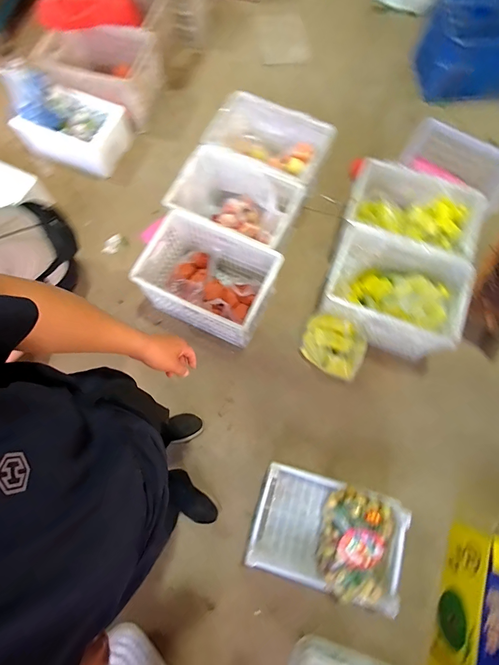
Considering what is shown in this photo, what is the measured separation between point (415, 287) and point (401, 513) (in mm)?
776

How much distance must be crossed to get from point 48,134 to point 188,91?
0.697 m

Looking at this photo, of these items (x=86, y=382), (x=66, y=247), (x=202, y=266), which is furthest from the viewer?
(x=202, y=266)

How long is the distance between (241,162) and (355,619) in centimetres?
173.4

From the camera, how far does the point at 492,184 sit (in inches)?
56.72

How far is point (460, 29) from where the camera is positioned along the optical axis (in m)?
1.677

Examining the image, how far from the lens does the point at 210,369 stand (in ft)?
4.598

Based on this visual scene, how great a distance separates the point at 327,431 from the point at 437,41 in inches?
79.27

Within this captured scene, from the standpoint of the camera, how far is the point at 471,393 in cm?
136.2

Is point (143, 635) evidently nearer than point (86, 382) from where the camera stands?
No

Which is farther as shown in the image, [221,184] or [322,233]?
[322,233]

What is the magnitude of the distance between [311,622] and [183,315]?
46.95 inches

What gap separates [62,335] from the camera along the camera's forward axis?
1.456 ft

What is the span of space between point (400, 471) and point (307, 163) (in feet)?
4.493

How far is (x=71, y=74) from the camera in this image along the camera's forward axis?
1.505 metres

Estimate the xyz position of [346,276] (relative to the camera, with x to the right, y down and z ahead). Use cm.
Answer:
(38.1, -22.1, 133.0)

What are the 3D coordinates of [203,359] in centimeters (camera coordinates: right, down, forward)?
(-19.0, 11.4, 140.8)

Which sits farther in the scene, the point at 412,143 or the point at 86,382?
the point at 412,143

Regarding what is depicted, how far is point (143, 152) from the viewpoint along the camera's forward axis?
5.380 ft

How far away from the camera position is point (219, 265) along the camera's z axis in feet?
4.827

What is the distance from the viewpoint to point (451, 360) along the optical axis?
1.370 meters

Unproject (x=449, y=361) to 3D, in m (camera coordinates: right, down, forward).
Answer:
(0.812, 0.117, 1.374)

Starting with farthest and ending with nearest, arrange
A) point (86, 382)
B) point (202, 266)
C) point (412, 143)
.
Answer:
point (412, 143), point (202, 266), point (86, 382)
